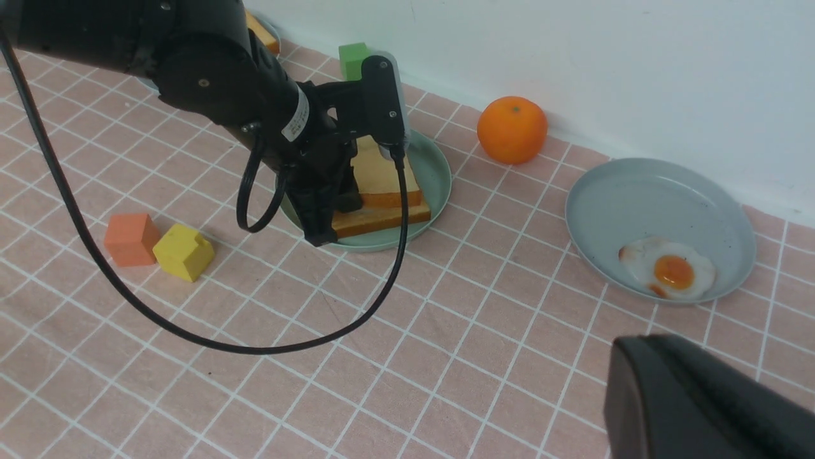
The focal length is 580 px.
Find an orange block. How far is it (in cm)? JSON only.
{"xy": [131, 236], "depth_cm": 54.2}
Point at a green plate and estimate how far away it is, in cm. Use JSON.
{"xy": [425, 157], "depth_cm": 66.3}
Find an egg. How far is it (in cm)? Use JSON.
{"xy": [669, 268], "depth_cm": 56.7}
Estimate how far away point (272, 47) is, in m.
0.742
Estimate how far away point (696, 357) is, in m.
0.098
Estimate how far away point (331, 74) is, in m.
0.768
